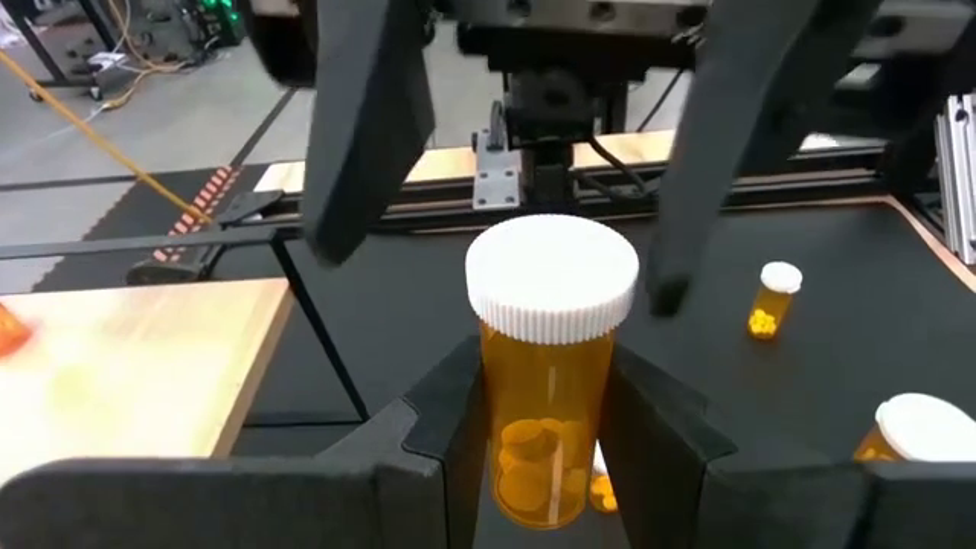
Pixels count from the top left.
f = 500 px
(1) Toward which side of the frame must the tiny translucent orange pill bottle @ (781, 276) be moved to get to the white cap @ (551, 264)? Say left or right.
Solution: left
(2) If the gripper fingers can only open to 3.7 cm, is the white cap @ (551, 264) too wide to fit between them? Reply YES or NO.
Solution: NO
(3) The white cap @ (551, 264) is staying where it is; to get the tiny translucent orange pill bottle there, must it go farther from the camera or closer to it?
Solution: closer
